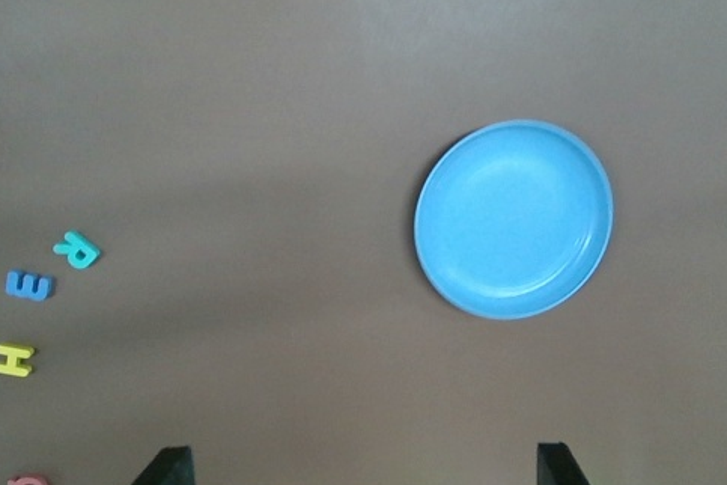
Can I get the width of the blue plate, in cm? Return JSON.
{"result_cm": 19.4}

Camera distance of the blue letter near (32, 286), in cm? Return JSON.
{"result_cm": 54.5}

